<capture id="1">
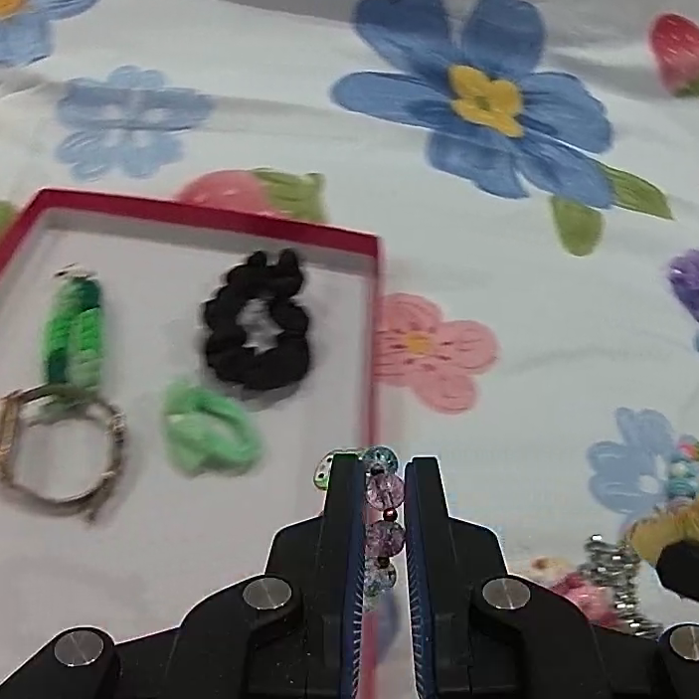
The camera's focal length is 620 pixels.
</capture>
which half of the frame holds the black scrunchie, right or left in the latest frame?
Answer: left
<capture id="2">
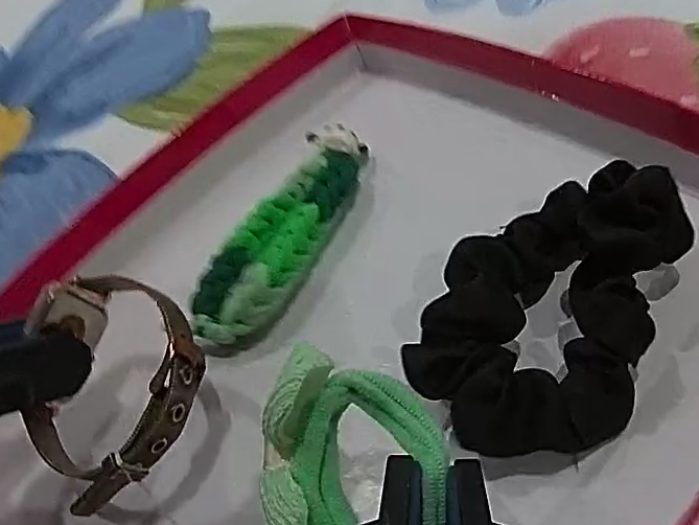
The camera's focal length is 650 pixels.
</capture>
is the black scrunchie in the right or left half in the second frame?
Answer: right
